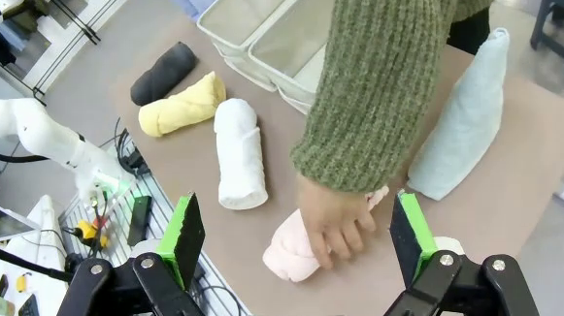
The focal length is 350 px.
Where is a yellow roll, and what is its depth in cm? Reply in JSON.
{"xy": [192, 106], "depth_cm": 75.2}
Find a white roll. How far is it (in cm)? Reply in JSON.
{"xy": [240, 151], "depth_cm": 61.1}
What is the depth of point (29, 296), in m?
0.834
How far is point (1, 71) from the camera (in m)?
3.260
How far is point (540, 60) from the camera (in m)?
1.419
